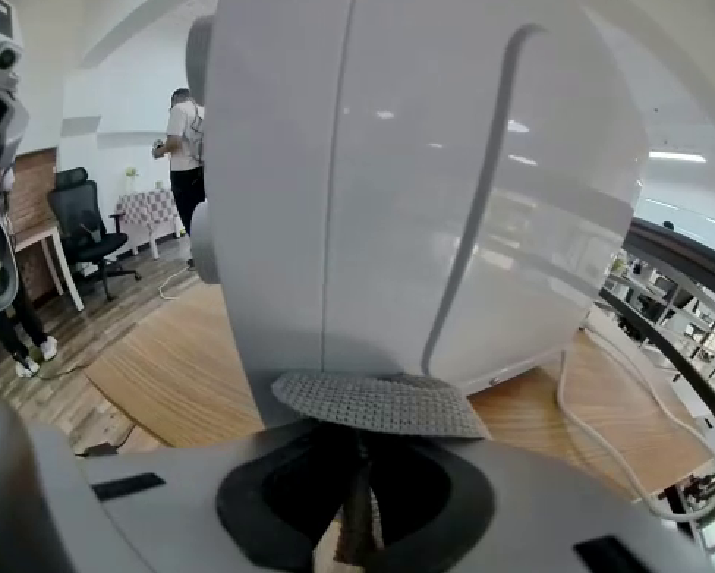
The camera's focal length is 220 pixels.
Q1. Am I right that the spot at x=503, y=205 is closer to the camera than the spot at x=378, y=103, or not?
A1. No.

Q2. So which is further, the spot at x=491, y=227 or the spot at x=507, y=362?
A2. spot at x=507, y=362

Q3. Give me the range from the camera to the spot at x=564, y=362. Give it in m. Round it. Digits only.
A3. 0.19

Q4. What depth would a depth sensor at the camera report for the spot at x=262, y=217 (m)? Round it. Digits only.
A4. 0.05

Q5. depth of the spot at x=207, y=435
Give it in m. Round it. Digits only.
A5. 0.11

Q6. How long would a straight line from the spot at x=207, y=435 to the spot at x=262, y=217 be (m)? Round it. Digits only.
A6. 0.15

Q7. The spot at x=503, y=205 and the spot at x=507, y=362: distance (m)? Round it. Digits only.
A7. 0.13

